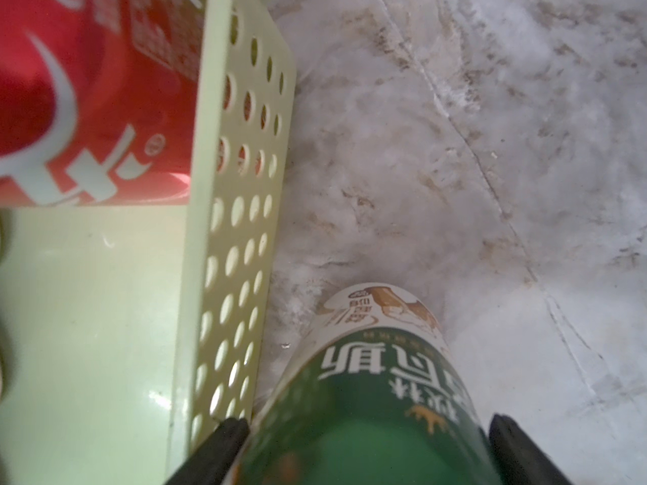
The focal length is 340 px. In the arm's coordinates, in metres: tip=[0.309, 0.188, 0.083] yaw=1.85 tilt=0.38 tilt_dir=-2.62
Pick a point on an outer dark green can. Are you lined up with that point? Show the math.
Outer dark green can: at (380, 359)
Spot straight below the gripper: (384, 339)
Gap right in the picture ≈ 0.003 m
Gap up in the picture ≈ 0.025 m (as if seen from straight overhead; perspective puts the point's pixel below the landing spot)
Picture right, in the arm's axes = (cos(yaw), sin(yaw)) = (cos(1.85), sin(1.85)) = (-0.276, 0.961)
Picture up, in the arm's axes = (-sin(yaw), cos(yaw)) = (-0.961, -0.276)
Move = gap right × picture right + gap up × picture up = 0.003 × (-0.276, 0.961) + 0.025 × (-0.961, -0.276) = (-0.025, -0.004) m
Target = tip + move = (0.309, 0.188) + (-0.025, -0.004) = (0.284, 0.184) m
Length of the move = √((-0.025)² + (-0.004)²) = 0.025 m
Lined up (within 0.02 m)? 0.025 ≥ 0.02, so no
